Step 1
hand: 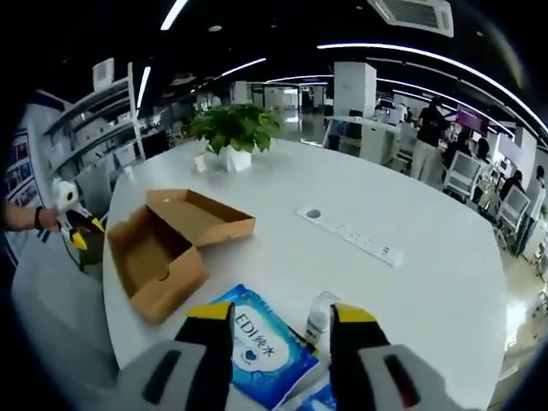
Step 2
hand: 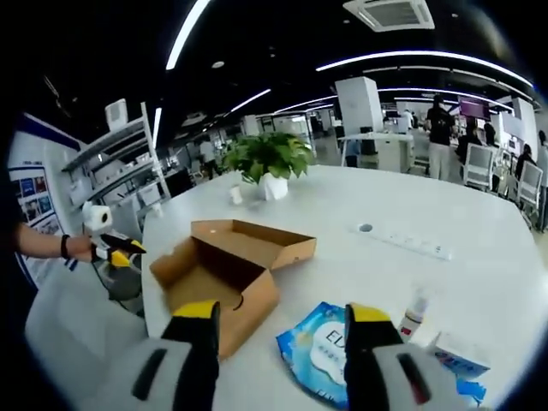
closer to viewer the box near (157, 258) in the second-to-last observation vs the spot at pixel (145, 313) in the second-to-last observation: The spot at pixel (145, 313) in the second-to-last observation
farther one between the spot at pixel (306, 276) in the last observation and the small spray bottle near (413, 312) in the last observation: The spot at pixel (306, 276) in the last observation
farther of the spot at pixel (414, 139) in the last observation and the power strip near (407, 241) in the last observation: The spot at pixel (414, 139) in the last observation
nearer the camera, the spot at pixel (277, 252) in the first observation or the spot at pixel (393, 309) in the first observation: The spot at pixel (393, 309) in the first observation
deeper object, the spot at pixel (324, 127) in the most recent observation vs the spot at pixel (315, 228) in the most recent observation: The spot at pixel (324, 127) in the most recent observation
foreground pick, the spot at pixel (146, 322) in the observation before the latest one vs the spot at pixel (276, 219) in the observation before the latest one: The spot at pixel (146, 322) in the observation before the latest one
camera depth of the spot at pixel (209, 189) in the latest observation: 51.5 in
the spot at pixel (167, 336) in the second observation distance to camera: 2.4 in
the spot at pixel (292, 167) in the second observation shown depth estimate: 27.9 in
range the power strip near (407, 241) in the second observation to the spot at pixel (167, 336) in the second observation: 18.9 in
